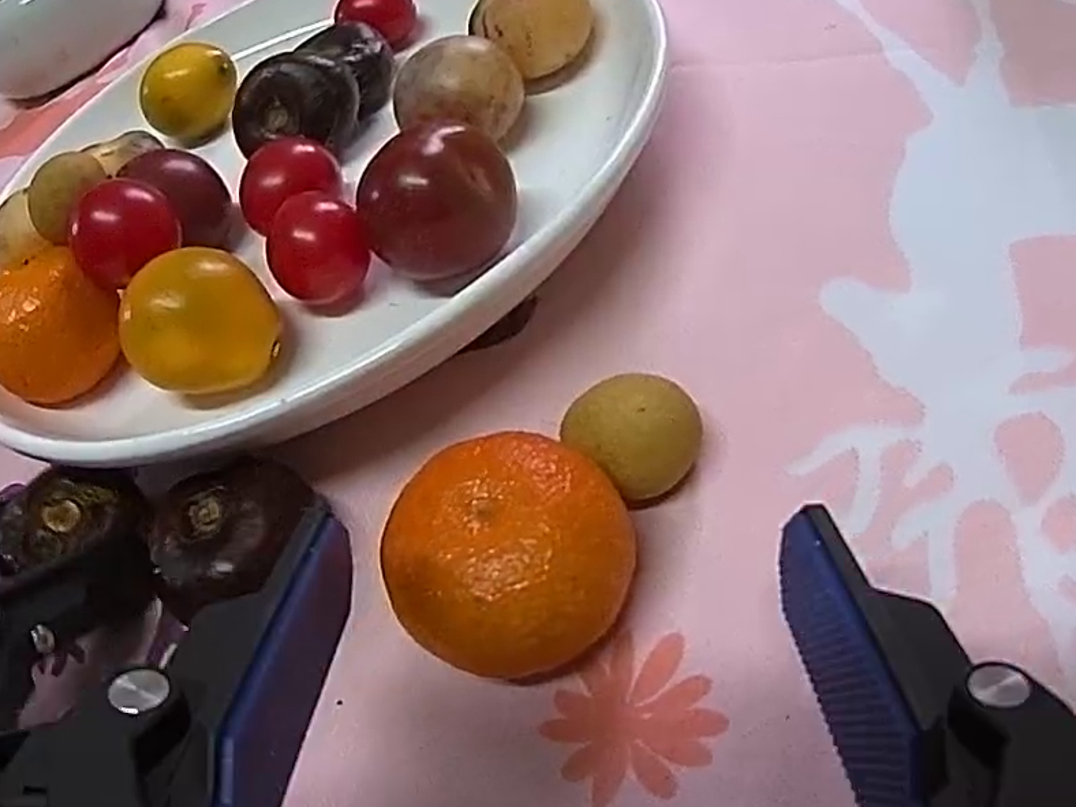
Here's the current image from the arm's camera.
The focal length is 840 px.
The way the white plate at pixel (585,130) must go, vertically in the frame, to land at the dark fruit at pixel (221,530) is down.
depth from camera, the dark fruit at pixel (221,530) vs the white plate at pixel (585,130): closer
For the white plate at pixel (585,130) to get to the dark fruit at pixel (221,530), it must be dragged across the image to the left.
